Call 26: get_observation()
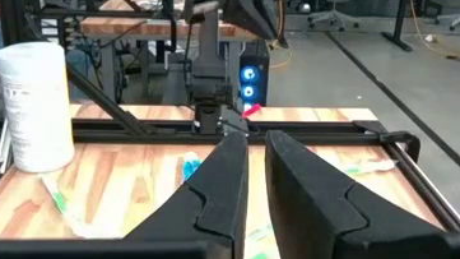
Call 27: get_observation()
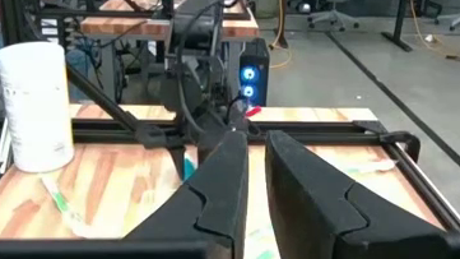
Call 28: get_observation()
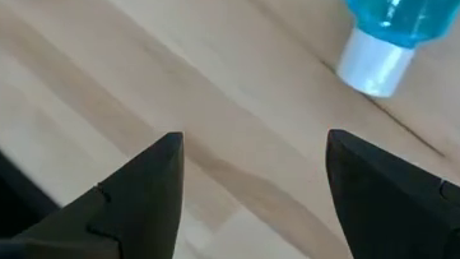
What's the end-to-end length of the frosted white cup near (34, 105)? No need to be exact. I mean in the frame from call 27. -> 0.23 m
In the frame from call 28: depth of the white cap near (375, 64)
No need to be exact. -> 0.15 m
